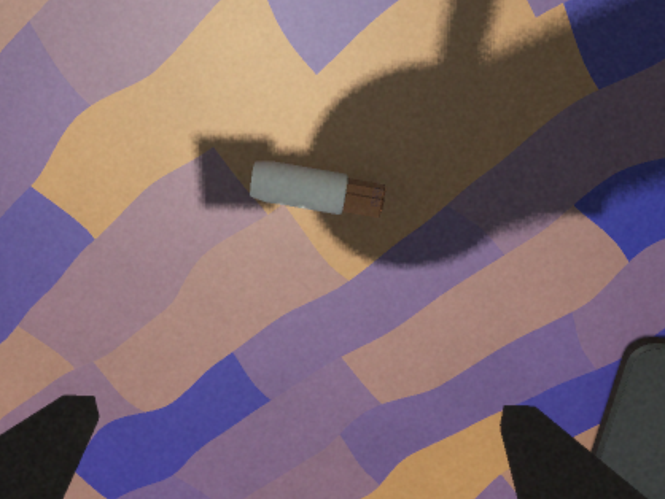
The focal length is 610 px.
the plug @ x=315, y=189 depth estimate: 0.231 m
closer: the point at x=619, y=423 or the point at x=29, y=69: The point at x=29, y=69
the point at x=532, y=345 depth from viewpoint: 0.274 m
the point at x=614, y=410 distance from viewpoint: 0.279 m
